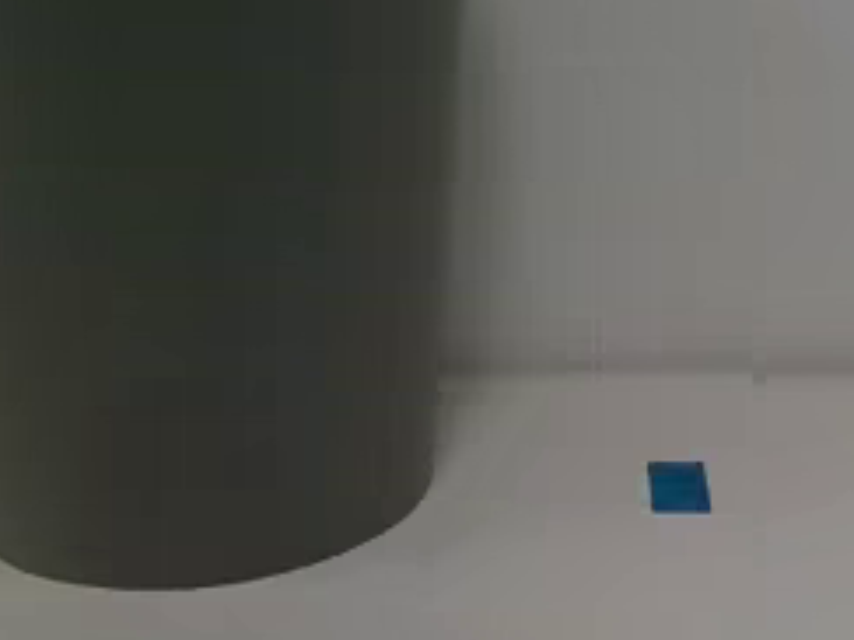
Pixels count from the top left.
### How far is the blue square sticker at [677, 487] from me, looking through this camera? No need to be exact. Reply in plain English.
I'd estimate 46 cm.

